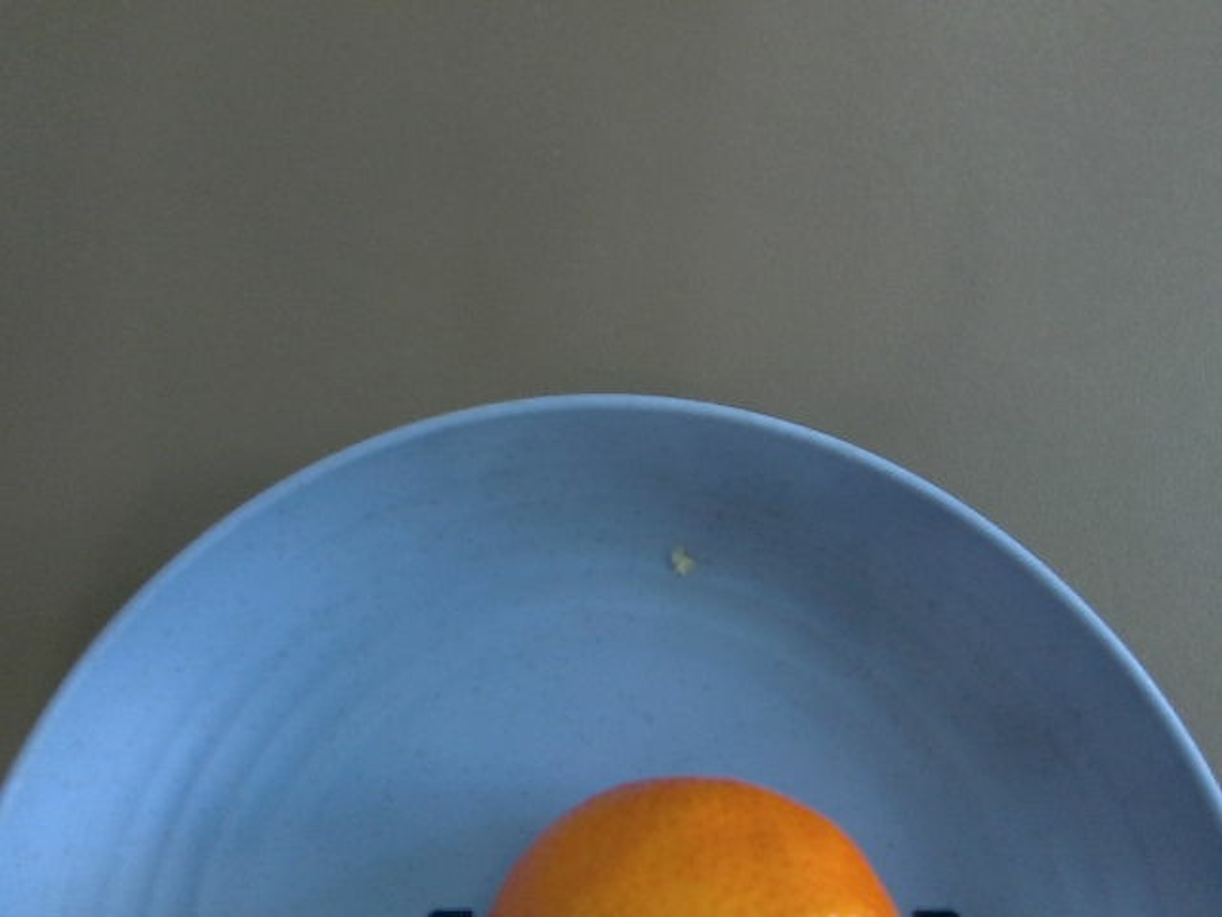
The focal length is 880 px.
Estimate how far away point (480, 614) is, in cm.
18.1
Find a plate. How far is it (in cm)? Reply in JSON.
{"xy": [510, 610], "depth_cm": 18.1}
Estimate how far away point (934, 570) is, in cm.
16.5
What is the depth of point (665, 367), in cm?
19.3
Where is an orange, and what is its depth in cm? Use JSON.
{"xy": [669, 845], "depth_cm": 12.6}
